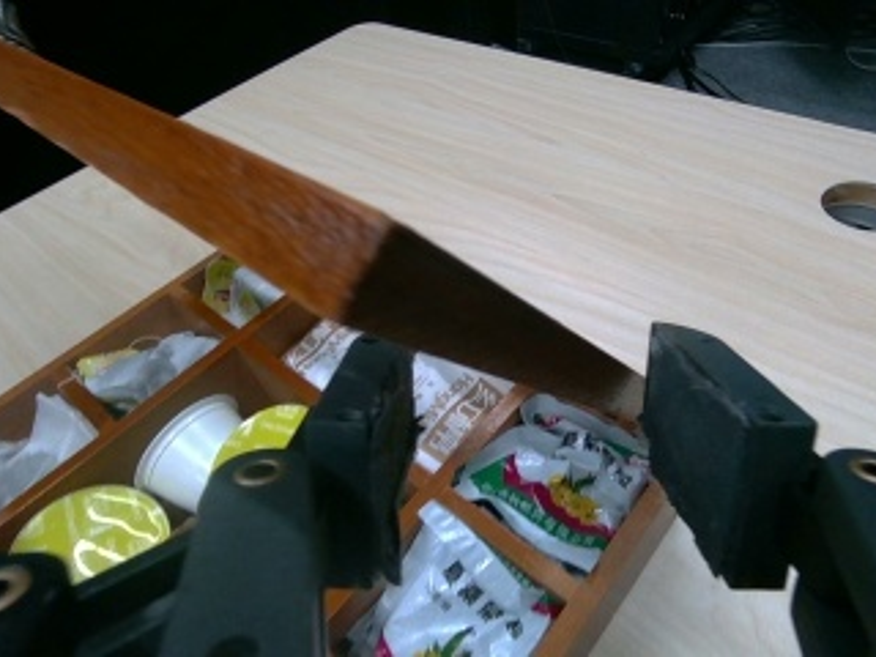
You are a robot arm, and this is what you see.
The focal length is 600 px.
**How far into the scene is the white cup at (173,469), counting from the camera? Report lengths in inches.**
The depth is 9.4 in.

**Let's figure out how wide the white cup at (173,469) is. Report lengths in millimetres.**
My estimate is 23 mm.

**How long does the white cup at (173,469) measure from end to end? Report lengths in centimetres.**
I'd guess 4.5 cm.

